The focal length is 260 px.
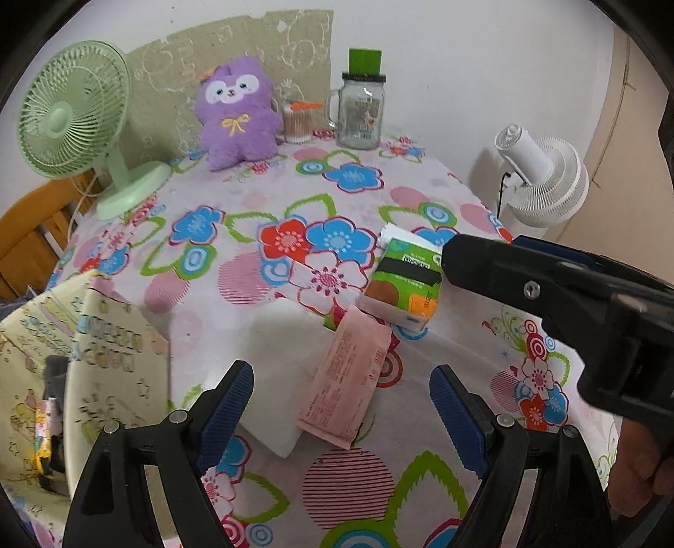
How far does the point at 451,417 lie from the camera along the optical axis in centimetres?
8.4

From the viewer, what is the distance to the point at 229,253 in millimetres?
239

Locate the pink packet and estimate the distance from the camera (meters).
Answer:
[343,381], 0.155 meters

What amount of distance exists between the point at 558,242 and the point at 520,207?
637mm

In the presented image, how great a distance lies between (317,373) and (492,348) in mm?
145

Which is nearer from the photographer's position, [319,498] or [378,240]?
[319,498]

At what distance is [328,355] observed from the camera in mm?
160

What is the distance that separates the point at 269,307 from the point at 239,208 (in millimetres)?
177

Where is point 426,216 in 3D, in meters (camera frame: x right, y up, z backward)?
(0.103, 0.093, -0.288)

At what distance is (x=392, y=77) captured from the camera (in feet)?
1.320

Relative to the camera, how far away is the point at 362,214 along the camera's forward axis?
0.927 ft

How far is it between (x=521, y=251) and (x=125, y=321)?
0.655 feet

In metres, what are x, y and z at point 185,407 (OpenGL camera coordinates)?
(-0.112, -0.082, -0.151)

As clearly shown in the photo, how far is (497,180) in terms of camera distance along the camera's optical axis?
69.2cm

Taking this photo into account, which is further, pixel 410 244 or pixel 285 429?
pixel 410 244

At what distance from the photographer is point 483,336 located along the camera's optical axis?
0.195 m

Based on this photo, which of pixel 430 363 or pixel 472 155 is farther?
pixel 472 155

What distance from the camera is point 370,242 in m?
0.255
